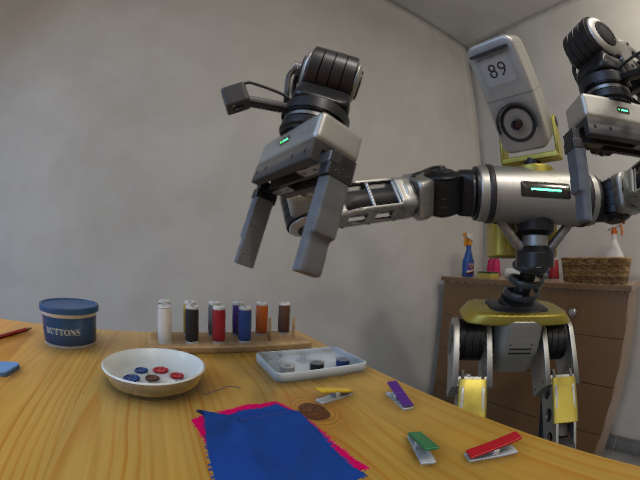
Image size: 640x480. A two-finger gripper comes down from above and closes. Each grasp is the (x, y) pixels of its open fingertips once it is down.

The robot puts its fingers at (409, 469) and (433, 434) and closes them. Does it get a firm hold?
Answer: No

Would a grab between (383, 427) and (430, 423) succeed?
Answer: No

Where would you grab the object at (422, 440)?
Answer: [[400, 448], [440, 444]]

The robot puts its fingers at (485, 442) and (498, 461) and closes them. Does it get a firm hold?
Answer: Yes

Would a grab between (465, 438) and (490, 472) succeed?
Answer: Yes

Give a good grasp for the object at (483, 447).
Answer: [[484, 441], [501, 462]]

